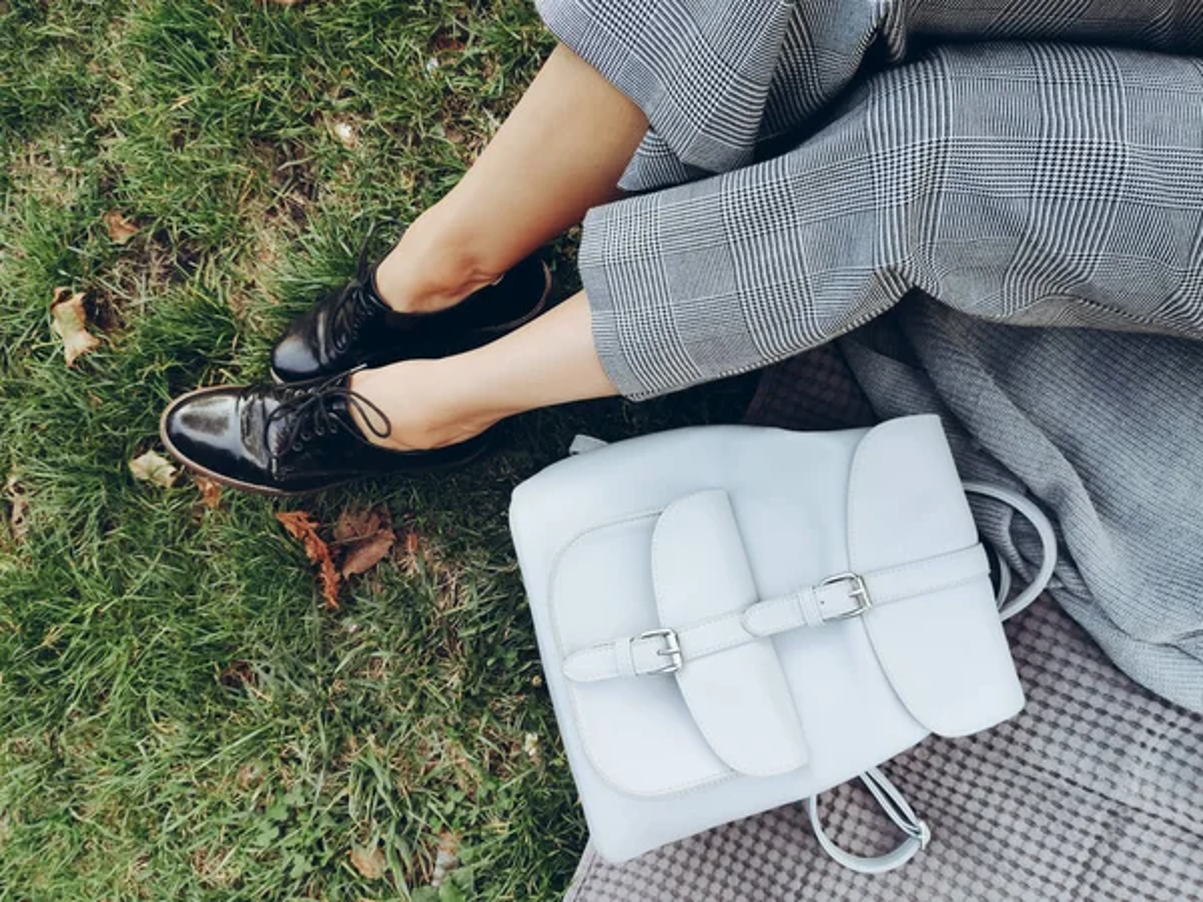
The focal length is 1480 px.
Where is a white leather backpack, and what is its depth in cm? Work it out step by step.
Pixel: (760, 622)
Edges: (540, 650), (1045, 582)
Size in pixels = √((1045 - 540)² + (650 - 582)²) = 510 px
Real size ≈ 33.7 cm
Depth = focal length × real size / size in pixels = 1480 × 33.7 / 510 = 97.8 cm
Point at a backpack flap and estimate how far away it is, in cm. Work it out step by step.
Pixel: (945, 618)
Edges: (885, 425), (969, 730)
Size in pixels = √((969 - 885)² + (730 - 425)²) = 316 px
Real size ≈ 20.4 cm
Depth = focal length × real size / size in pixels = 1480 × 20.4 / 316 = 95.5 cm
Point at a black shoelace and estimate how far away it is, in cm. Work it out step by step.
Pixel: (321, 415)
Edges: (263, 425), (383, 411)
Size in pixels = √((383 - 263)² + (425 - 411)²) = 121 px
Real size ≈ 9.5 cm
Depth = focal length × real size / size in pixels = 1480 × 9.5 / 121 = 116.2 cm
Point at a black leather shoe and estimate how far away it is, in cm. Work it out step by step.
Pixel: (291, 435)
Edges: (163, 427), (480, 452)
Size in pixels = √((480 - 163)² + (452 - 427)²) = 318 px
Real size ≈ 25.6 cm
Depth = focal length × real size / size in pixels = 1480 × 25.6 / 318 = 119.1 cm
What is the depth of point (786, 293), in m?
0.893
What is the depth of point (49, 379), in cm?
127.0
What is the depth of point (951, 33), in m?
0.864
